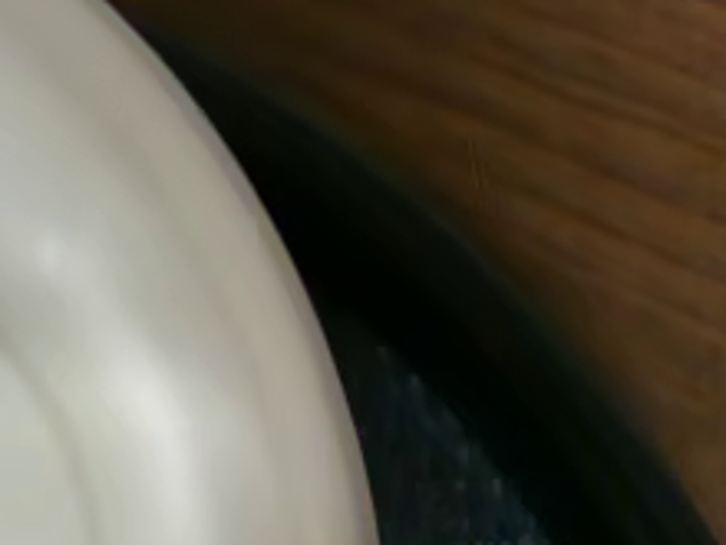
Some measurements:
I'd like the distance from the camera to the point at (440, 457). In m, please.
around 0.159 m

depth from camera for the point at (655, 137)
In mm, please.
around 168 mm

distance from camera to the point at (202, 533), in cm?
around 14.2 cm

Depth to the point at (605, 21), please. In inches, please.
around 6.7 in

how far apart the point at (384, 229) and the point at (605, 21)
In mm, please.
around 50 mm

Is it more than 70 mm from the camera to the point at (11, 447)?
yes

